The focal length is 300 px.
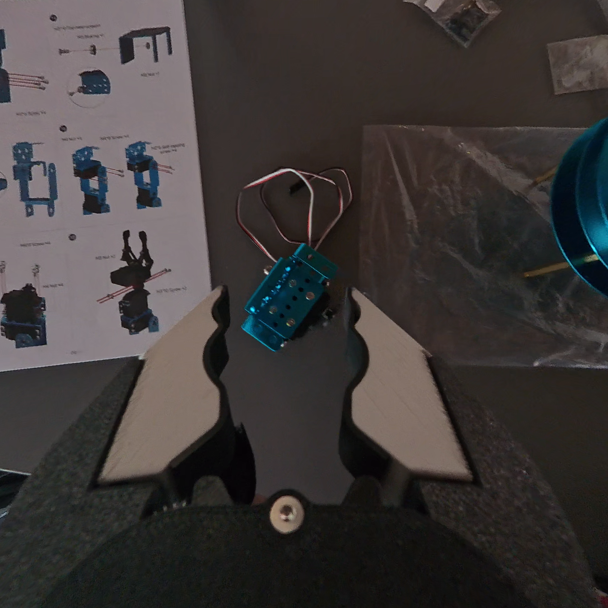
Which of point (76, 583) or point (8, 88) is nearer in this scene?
point (76, 583)

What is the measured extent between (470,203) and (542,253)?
0.063 metres

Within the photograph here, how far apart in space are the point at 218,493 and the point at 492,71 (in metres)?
0.324

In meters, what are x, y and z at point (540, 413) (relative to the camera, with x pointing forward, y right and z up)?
(0.217, 0.166, -0.078)

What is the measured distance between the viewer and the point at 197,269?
0.224 meters

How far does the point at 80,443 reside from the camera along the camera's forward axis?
63 mm

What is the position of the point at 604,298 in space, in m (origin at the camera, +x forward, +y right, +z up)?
(0.226, 0.213, 0.003)

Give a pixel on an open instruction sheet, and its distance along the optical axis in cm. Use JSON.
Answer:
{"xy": [59, 161], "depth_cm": 22.8}

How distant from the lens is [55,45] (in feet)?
0.781

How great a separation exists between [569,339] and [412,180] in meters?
0.160

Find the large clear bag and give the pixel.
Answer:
(458, 250)

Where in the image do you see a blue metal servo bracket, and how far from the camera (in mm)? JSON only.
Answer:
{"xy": [284, 309], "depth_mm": 196}

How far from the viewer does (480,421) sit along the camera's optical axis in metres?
0.073

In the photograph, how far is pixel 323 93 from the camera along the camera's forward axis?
241mm

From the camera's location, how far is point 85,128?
0.232 meters

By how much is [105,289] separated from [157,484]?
0.677 feet

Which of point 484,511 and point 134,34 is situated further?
point 134,34

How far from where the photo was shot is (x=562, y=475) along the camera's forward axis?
0.213 metres

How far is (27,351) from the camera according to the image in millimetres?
212
